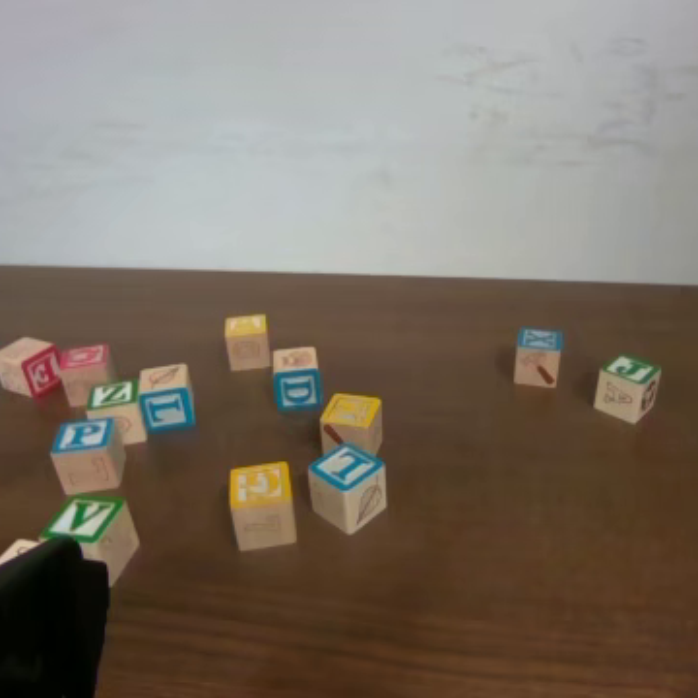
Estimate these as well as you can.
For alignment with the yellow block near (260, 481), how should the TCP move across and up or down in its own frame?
7.3 cm left, 13.1 cm down
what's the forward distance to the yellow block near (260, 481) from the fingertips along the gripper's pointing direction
20.0 cm
